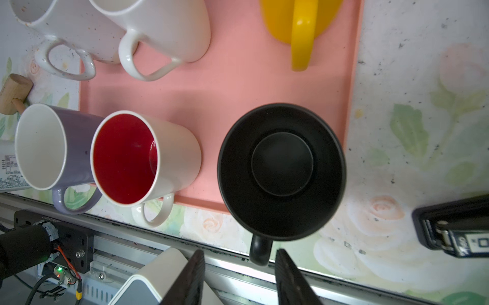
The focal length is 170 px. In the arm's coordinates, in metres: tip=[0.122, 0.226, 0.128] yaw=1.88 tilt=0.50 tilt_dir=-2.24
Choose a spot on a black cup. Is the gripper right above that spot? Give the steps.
Black cup: pixel (282, 167)
Where the gripper would land: (266, 200)
Offset right in the image ≈ 0.018 m
Offset up in the image ≈ 0.037 m
Image right, in the arm's axes = (cos(yaw), sin(yaw)) = (cos(1.88), sin(1.88)) = (-0.304, 0.953)
Image up, in the arm's axes = (-sin(yaw), cos(yaw)) = (-0.953, -0.304)
Move = offset right × image right + offset up × image up = 0.018 × (-0.304, 0.953) + 0.037 × (-0.953, -0.304) = (-0.041, 0.006) m
Goal = tip + move = (0.122, 0.226) + (-0.041, 0.006) = (0.081, 0.232) m
Distance to move = √((-0.041)² + 0.006²) = 0.041 m
Lined up (within 0.02 m)? 0.041 ≥ 0.02, so no
